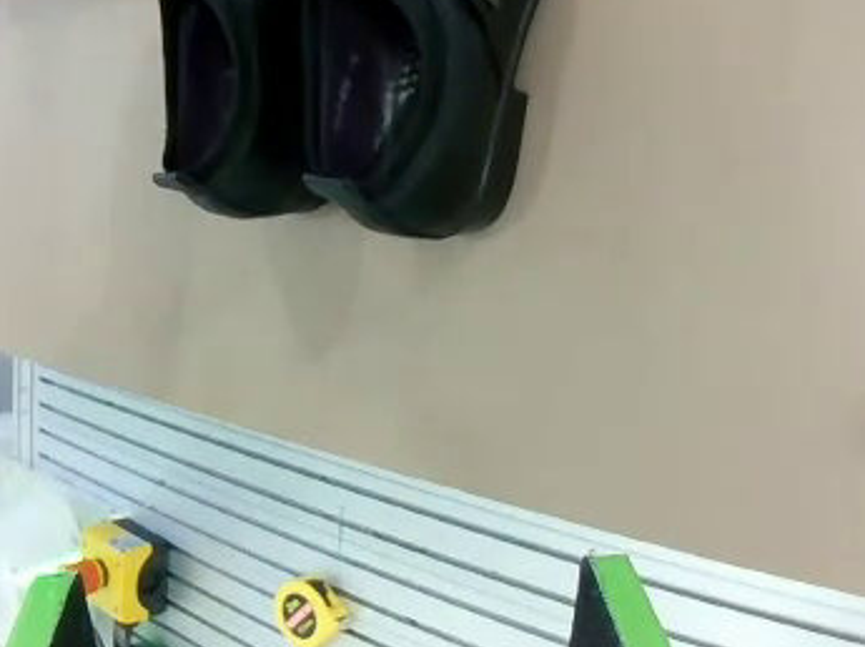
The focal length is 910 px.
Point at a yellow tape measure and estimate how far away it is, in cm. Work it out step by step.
Position in the image: (309, 613)
Opposite edges: (290, 582), (329, 641)
Size in pixels = √((329 - 290)² + (641 - 582)²) = 71 px
Actual size ≈ 5.8 cm
Distance from the camera = focal length × actual size / size in pixels = 910 × 5.8 / 71 = 74.3 cm
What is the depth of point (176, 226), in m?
0.605
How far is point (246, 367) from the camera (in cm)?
56.8
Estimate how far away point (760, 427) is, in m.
0.356
